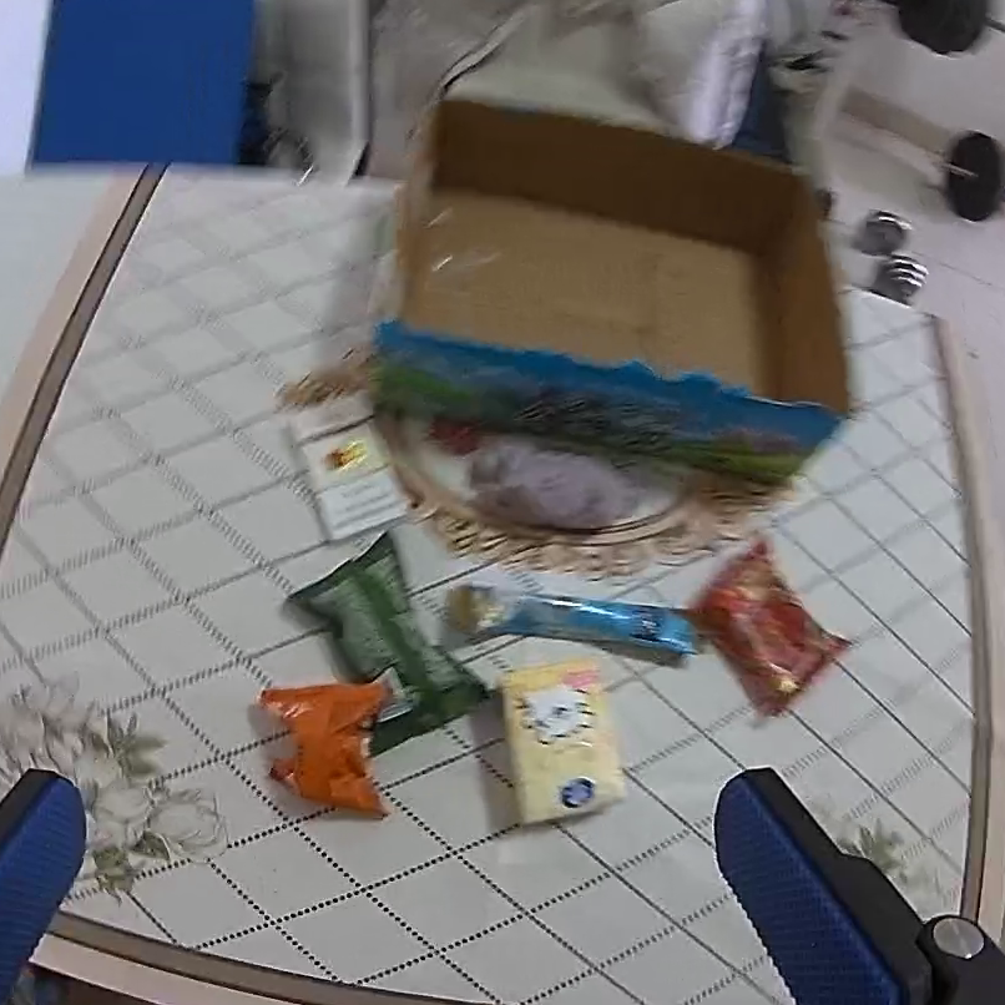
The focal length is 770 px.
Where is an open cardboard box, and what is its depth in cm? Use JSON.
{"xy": [614, 286], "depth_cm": 60.3}
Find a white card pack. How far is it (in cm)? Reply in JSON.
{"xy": [344, 480], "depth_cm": 54.3}
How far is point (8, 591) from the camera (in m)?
0.51
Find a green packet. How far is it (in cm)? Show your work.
Location: (388, 631)
Edges: (335, 569), (436, 728)
Span in the image = √((436 - 335)² + (728 - 569)²) = 188 px
Actual span ≈ 12.0 cm
Distance = focal length × actual span / span in the image = 770 × 12.0 / 188 = 49.1 cm
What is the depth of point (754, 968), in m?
0.42
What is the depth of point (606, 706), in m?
0.45
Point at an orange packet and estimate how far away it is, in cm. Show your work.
Location: (323, 731)
Edges: (322, 686), (324, 802)
Span in the image = √((324 - 322)² + (802 - 686)²) = 116 px
Actual span ≈ 7.0 cm
Distance = focal length × actual span / span in the image = 770 × 7.0 / 116 = 46.5 cm
